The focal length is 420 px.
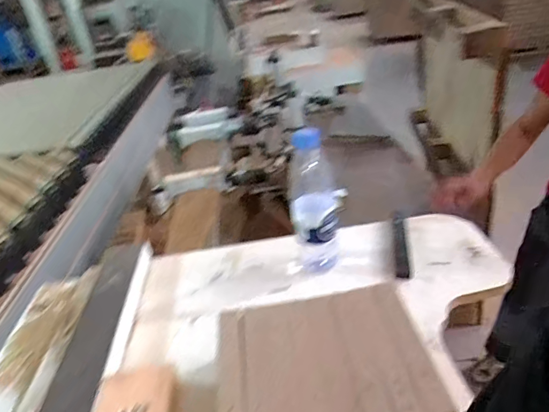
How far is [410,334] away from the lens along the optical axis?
0.440 meters

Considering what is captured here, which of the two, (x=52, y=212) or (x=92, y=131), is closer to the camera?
(x=52, y=212)

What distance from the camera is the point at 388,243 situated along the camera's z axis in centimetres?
69.8

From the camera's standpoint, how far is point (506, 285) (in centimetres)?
60.0

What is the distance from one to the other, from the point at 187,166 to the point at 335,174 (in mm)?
1160

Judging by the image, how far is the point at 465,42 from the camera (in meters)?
1.228

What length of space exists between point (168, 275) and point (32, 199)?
98.2 centimetres

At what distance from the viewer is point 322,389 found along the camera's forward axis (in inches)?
15.65

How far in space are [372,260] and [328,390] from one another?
0.315 meters

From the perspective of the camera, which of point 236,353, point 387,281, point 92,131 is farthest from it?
point 92,131

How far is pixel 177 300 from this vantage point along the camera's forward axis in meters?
0.654

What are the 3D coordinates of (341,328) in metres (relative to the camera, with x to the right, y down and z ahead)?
(0.072, 0.132, 0.447)

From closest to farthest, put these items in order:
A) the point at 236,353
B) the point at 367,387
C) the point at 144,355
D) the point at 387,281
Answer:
the point at 367,387 < the point at 236,353 < the point at 144,355 < the point at 387,281

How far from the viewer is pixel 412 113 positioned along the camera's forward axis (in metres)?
2.519

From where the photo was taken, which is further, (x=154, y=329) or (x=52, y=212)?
(x=52, y=212)

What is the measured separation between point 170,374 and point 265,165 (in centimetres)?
114.1

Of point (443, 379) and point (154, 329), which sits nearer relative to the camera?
point (443, 379)

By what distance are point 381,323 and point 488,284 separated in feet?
0.833

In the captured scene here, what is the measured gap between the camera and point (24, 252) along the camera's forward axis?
1.270m

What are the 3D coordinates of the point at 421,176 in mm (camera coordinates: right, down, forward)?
(498, -99, 1415)

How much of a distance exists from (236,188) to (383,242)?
0.979 meters

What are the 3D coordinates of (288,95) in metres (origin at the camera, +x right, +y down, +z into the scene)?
(0.055, -0.432, 1.630)

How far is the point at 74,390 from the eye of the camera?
489 mm
